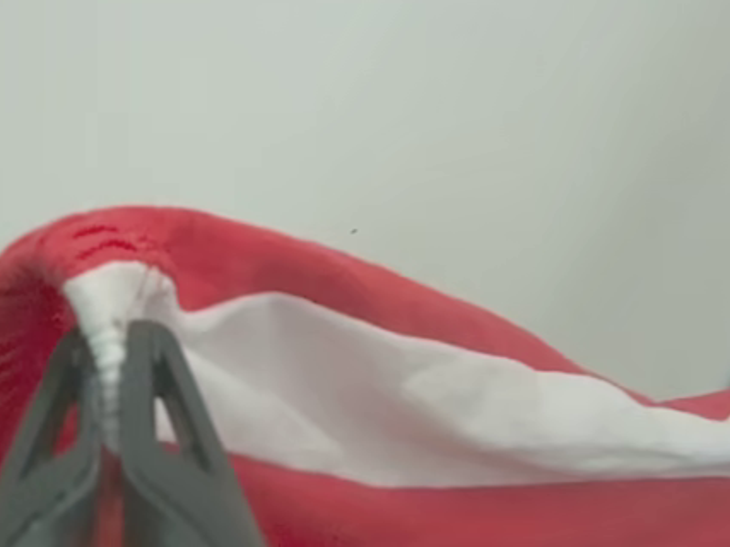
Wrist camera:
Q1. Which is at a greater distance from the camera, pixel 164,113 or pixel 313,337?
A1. pixel 164,113

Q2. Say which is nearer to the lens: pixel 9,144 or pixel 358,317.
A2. pixel 358,317

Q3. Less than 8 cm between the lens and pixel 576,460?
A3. nope

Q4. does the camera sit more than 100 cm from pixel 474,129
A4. nope

